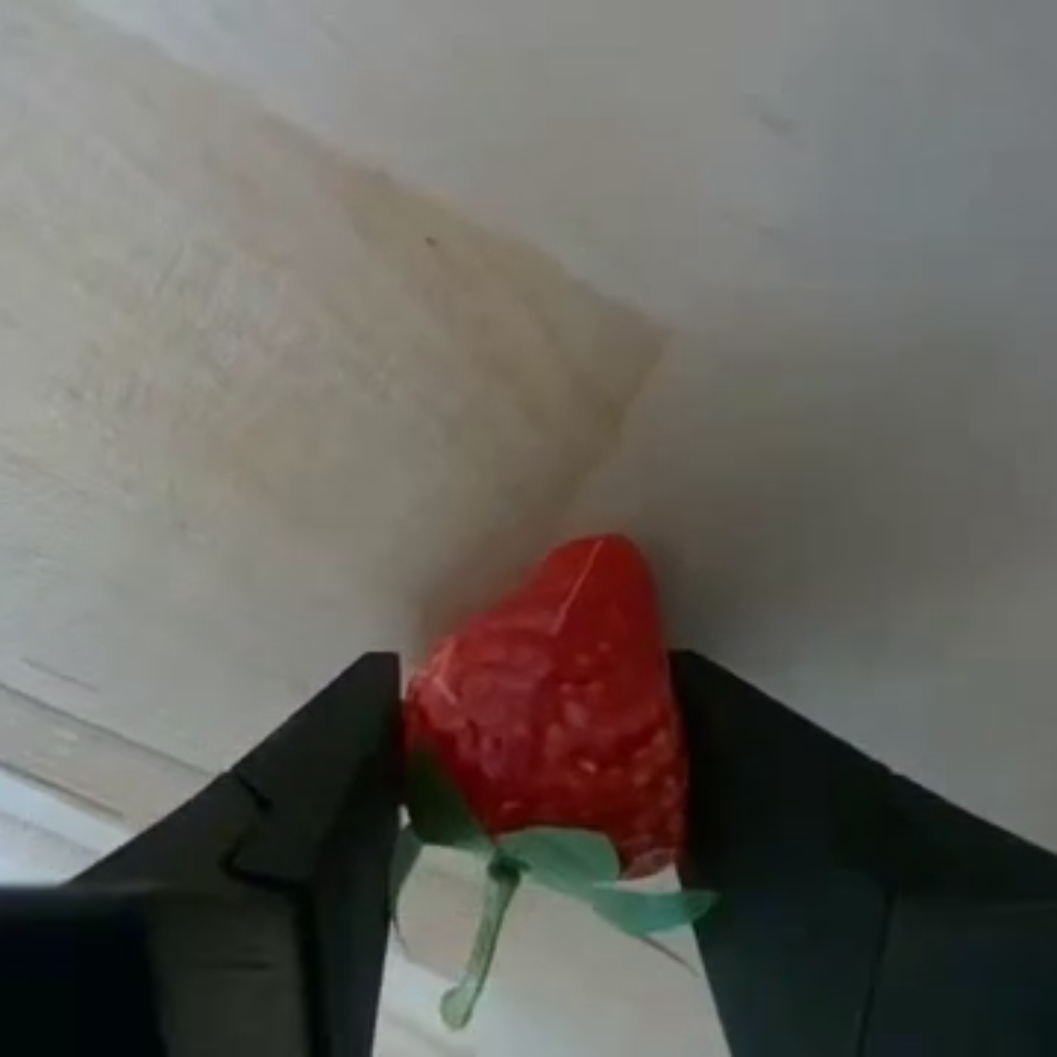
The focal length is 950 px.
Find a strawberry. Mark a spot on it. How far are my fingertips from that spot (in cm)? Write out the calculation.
Where the fingertips would meet: at (547, 704), depth ≈ 11.0 cm
Strawberry: at (541, 691), depth ≈ 8.8 cm
Ahead = object depth - fingertip depth = 8.8 - 11.0 = -2.2 cm
Right of the fingertips ≈ -0.2 cm
Down from the fingertips ≈ -0.5 cm
Straight-line distance = √(ahead² + right² + down²) = √((-2.2)² + (-0.2)² + (-0.5)²) = 2.3 cm
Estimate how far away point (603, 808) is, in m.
0.087
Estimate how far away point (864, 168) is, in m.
0.093
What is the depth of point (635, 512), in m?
0.106
